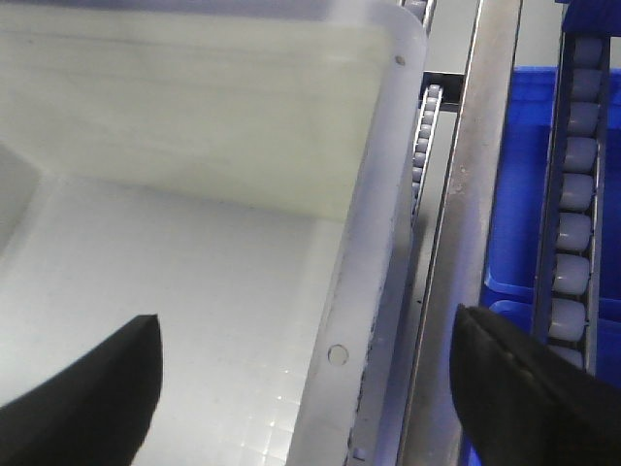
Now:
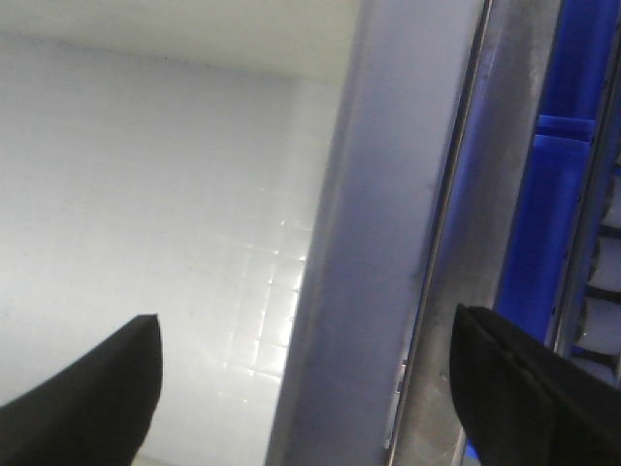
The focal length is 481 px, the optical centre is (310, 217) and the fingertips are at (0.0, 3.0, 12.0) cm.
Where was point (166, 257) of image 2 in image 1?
[201, 350]
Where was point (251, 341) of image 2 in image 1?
[266, 429]
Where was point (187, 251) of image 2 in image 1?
[219, 346]
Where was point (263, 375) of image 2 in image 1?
[274, 460]
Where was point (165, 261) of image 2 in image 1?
[200, 353]
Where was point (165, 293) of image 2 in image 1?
[196, 380]
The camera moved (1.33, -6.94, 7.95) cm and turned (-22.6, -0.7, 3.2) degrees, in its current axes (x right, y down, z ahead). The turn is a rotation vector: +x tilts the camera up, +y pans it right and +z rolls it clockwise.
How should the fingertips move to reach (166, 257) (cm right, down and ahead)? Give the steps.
Same point in image 1: (201, 350)
Lens distortion: small
Without the rotation = (201, 350) rotated by (22.6, 0.7, -3.2) degrees = (213, 162)
Shift in y = 162 - 257 = -95 px
Pixels from centre = 162 - 217 = -55 px
Depth = (focal length × move down - pixels from centre × move ahead) / shift = (481 × (-6.94) - (-55) × 7.95) / (-95) = (-3338.14 - (-437.25)) / (-95) = -2900.89 / (-95) = 30.5 cm
Right of the camera = (x - centre x) × depth / focal length = (166 - 310) × 30.5 / 481 = -9.1 cm
Down from the camera = (y - centre y) × depth / focal length = (257 - 217) × 30.5 / 481 = 2.5 cm
From the fingertips = (right, down, depth) - fingertips = (-9.1, 2.5, 30.5) - (0.0, 3.0, 12.0) = (-9.1, -0.5, 18.5) cm
Would the fingertips close on that exact spot? no
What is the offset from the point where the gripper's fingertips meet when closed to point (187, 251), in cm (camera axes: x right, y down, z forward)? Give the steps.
Same point in image 1: (219, 346)
Lens distortion: small
Without the rotation = (219, 346) rotated by (22.6, 0.7, -3.2) degrees = (229, 158)
Shift in y = 158 - 251 = -93 px
Pixels from centre = 158 - 217 = -59 px
Depth = (focal length × move down - pixels from centre × move ahead) / shift = (481 × (-6.94) - (-59) × 7.95) / (-93) = (-3338.14 - (-469.05)) / (-93) = -2869.09 / (-93) = 30.9 cm
Right of the camera = (x - centre x) × depth / focal length = (187 - 310) × 30.9 / 481 = -7.9 cm
Down from the camera = (y - centre y) × depth / focal length = (251 - 217) × 30.9 / 481 = 2.2 cm
From the fingertips = (right, down, depth) - fingertips = (-7.9, 2.2, 30.9) - (0.0, 3.0, 12.0) = (-7.9, -0.8, 18.9) cm
Would the fingertips close on that exact spot? no
